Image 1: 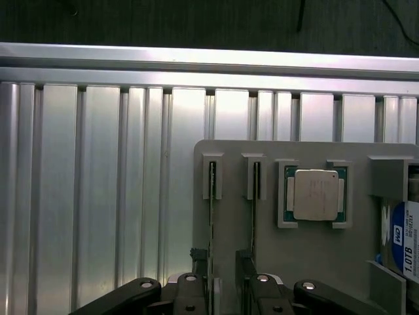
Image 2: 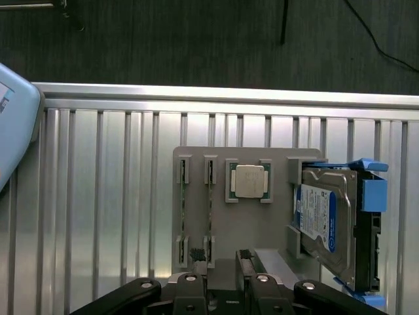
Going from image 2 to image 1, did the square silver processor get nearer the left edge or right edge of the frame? Right edge.
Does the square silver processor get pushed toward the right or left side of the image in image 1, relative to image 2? Right.
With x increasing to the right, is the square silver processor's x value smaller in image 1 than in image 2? No.
